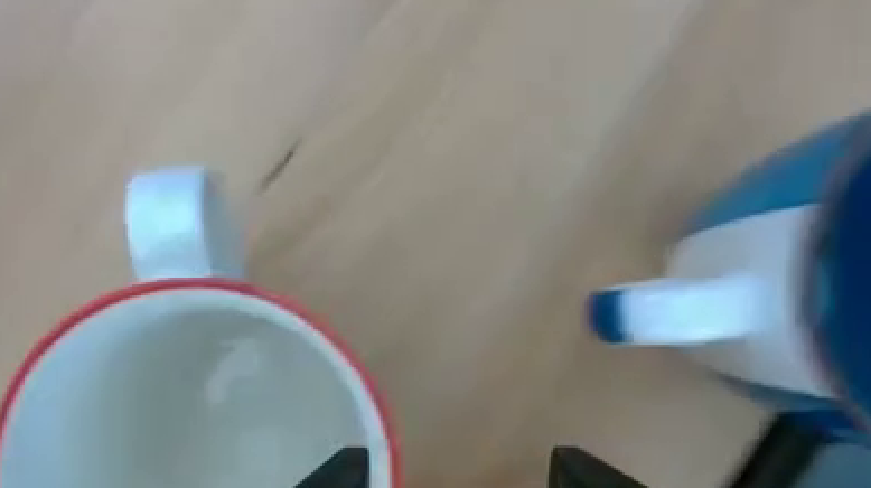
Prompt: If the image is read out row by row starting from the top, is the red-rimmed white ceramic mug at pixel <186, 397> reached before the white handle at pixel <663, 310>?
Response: no

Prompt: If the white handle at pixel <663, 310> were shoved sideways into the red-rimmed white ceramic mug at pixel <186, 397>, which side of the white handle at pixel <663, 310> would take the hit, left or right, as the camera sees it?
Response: left

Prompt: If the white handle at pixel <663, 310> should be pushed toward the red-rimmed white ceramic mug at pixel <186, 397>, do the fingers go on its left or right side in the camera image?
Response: right

